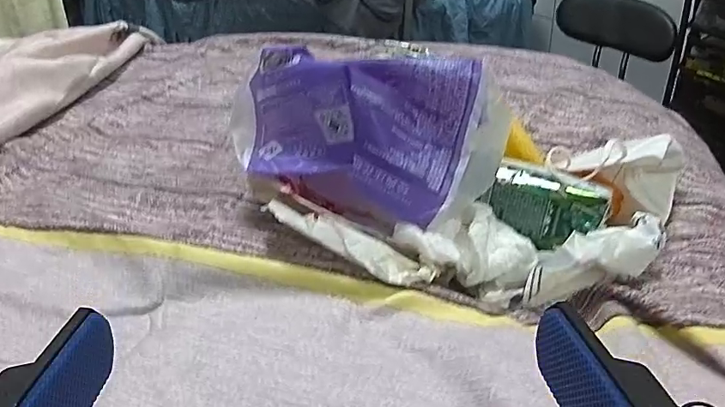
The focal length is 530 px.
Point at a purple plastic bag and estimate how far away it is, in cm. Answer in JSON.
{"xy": [389, 140], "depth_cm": 26.5}
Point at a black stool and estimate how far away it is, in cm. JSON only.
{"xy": [627, 25], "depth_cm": 101.7}
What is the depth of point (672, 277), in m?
0.245
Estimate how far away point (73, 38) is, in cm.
69.5
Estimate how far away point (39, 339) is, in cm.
23.1
